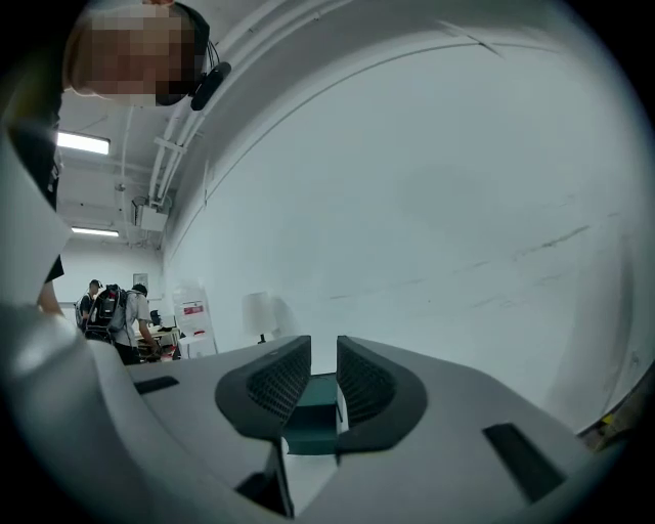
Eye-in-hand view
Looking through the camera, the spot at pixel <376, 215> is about 0.491 m away.
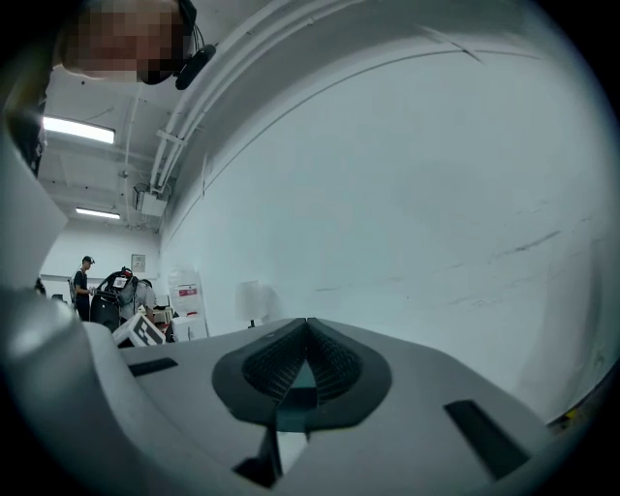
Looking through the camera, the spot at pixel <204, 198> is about 1.365 m away.
